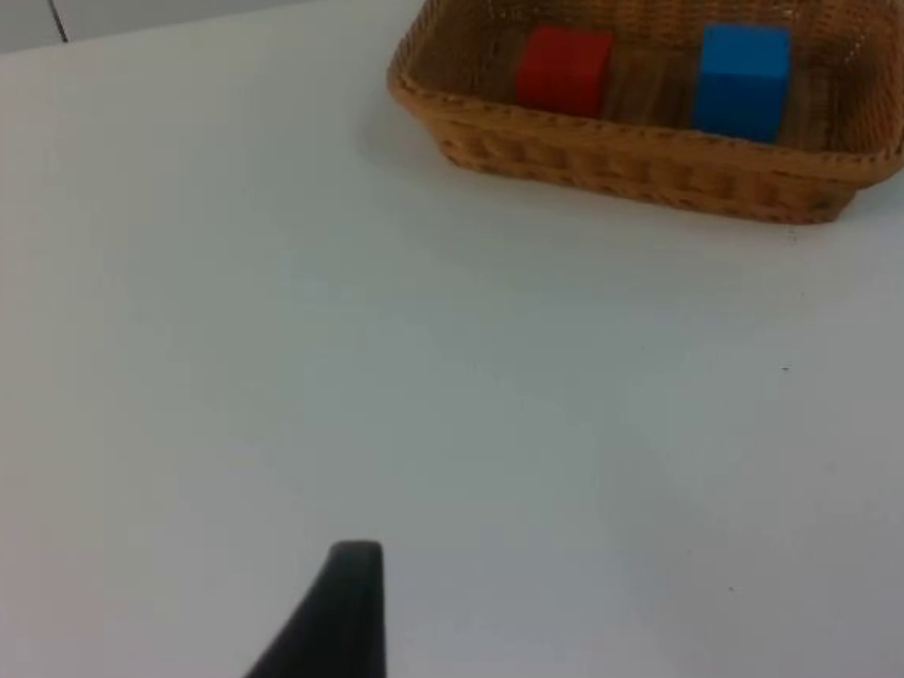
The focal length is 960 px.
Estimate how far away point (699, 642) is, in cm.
40.4
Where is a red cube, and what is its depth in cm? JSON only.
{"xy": [562, 77], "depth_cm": 56.1}
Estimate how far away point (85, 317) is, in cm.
54.2
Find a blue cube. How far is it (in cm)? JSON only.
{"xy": [745, 58], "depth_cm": 55.9}
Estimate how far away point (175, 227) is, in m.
0.587
